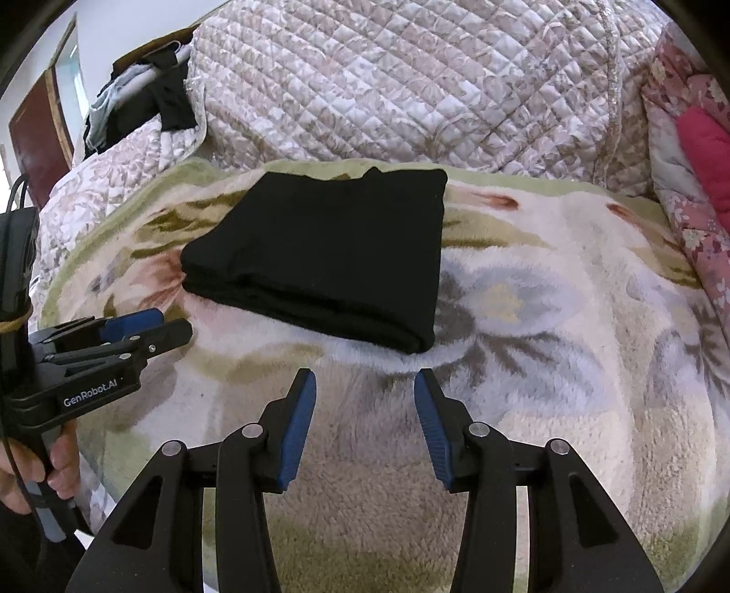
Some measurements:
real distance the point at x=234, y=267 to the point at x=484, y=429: 182 mm.
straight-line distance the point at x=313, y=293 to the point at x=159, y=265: 261 mm.
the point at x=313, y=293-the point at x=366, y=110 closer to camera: The point at x=313, y=293.
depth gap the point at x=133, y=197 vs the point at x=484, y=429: 277 mm.
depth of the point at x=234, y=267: 185 mm.
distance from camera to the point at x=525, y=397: 123 mm.
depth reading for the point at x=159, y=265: 280 mm.
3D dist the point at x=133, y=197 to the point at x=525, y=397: 601 mm.
